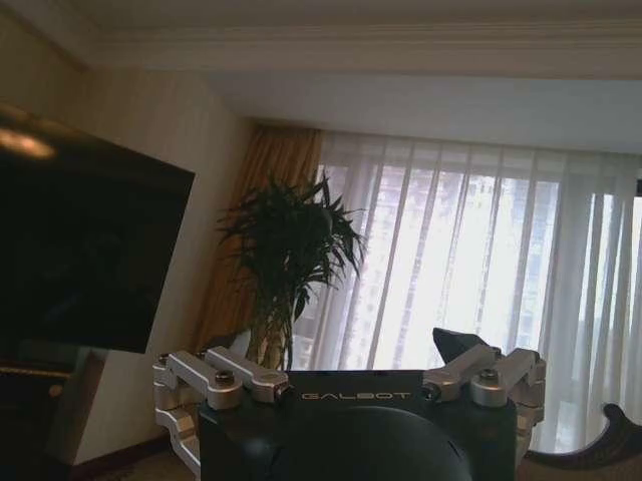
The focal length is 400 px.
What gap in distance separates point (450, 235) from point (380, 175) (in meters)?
0.615

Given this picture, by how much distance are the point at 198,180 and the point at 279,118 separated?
672 millimetres

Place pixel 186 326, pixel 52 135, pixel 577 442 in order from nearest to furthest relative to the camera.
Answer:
pixel 52 135 < pixel 577 442 < pixel 186 326

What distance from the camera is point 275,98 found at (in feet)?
7.617

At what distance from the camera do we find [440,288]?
7.843ft

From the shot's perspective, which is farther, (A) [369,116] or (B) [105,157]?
(A) [369,116]

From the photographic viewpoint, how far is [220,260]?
104.34 inches

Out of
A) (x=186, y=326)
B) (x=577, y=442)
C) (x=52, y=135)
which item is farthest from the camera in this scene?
(x=186, y=326)

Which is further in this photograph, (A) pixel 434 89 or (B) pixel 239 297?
(B) pixel 239 297

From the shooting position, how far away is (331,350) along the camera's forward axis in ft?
8.223

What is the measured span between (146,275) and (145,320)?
214 millimetres

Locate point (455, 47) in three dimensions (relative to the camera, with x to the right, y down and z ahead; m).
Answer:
(0.591, -0.878, 1.754)

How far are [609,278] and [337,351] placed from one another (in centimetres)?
160.3

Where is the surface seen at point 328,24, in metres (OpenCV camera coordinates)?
(0.026, -1.077, 1.926)

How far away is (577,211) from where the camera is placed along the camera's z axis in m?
2.290

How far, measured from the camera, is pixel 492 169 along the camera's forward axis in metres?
2.472

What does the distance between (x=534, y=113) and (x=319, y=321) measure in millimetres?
1685

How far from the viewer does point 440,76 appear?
1775 millimetres

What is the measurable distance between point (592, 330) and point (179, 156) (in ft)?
8.090

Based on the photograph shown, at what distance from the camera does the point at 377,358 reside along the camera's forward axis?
2398 millimetres

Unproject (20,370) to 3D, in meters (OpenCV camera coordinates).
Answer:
(-1.161, 0.484, 1.502)

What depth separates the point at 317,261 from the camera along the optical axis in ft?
6.336
